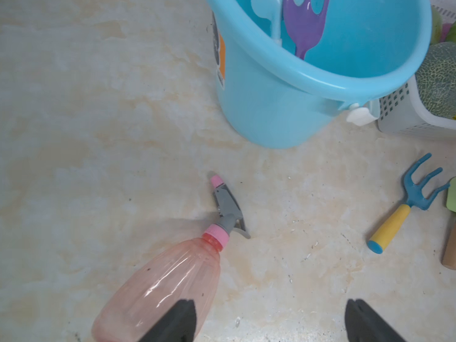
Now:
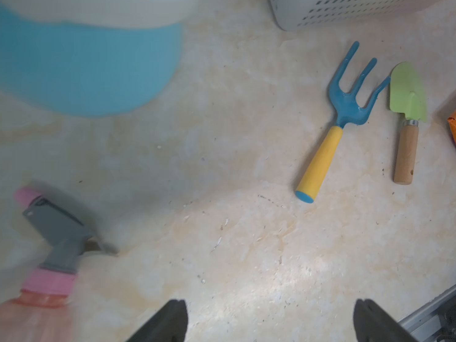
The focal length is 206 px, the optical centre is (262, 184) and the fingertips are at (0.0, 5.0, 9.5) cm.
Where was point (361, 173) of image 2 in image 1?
[417, 247]
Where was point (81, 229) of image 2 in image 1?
[238, 212]
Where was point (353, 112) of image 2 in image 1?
[418, 199]
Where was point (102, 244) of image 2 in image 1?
[242, 226]
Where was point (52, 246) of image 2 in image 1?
[220, 216]
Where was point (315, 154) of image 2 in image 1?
[387, 219]
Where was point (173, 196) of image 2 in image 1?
[288, 213]
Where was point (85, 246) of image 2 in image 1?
[235, 223]
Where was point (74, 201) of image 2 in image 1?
[234, 193]
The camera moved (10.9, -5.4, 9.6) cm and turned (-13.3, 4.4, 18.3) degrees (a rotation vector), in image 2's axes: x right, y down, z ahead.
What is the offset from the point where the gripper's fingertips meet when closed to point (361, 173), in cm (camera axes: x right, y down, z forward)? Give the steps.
In image 1: (417, 247)
Lens distortion: small
Corrected for the turn = (417, 247) rotated by (13.3, -4.4, -18.3) degrees = (395, 151)
Parallax in x = 395 − 361 = 34 px
Pixels from centre = 395 − 262 = 133 px
Depth = (focal length × move right − pixels from centre × move ahead) / parallax = (206 × 10.9 − 133 × 9.6) / 34 = (2245.4 − 1276.8) / 34 = 968.6 / 34 = 28.5 cm
Right of the camera = (x − centre x) × depth / focal length = (361 − 262) × 28.5 / 206 = 13.7 cm
Down from the camera = (y − centre y) × depth / focal length = (173 − 184) × 28.5 / 206 = -1.5 cm
From the fingertips = (right, down, depth) − fingertips = (13.7, -1.5, 28.5) − (0.0, 5.0, 9.5) = (13.7, -6.5, 19.0) cm
Is that point where the fingertips would close? no
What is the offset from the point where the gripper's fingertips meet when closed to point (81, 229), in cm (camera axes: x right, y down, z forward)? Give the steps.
In image 1: (238, 212)
Lens distortion: small
Corrected for the turn = (238, 212) rotated by (13.3, -4.4, -18.3) degrees = (225, 173)
Parallax in x = 225 − 81 = 144 px
Pixels from centre = 225 − 262 = -37 px
Depth = (focal length × move right − pixels from centre × move ahead) / parallax = (206 × 10.9 − (-37) × 9.6) / 144 = (2245.4 − (-355.2)) / 144 = 2600.6 / 144 = 18.1 cm
Right of the camera ≈ -16.0 cm
Down from the camera ≈ 3.6 cm
From the fingertips = (right, down, depth) − fingertips = (-16.0, 3.6, 18.1) − (0.0, 5.0, 9.5) = (-16.0, -1.4, 8.6) cm
Is that point where the fingertips would close? no
